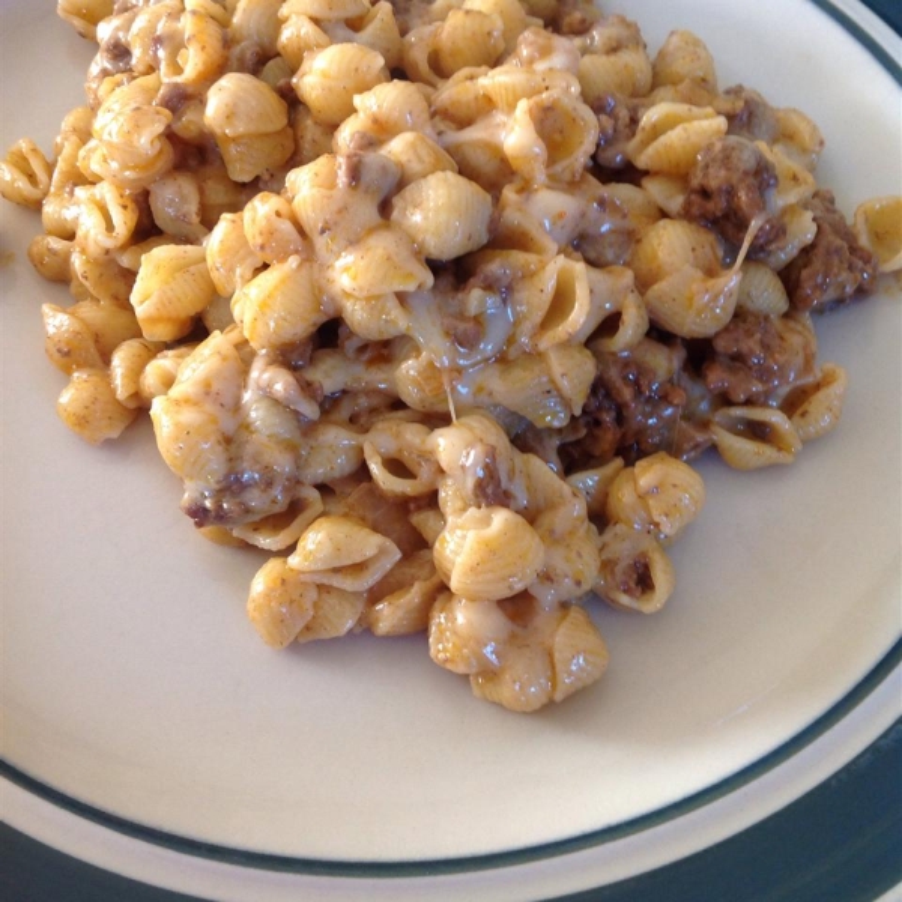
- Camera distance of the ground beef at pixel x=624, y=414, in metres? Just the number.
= 0.314
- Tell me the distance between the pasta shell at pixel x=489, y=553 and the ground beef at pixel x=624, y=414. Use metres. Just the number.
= 0.049
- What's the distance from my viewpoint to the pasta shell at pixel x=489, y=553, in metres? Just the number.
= 0.284
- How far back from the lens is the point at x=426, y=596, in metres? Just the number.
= 0.297
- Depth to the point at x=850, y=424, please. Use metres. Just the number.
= 0.325
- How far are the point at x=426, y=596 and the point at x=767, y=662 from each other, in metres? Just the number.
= 0.067
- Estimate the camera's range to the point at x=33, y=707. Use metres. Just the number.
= 0.290
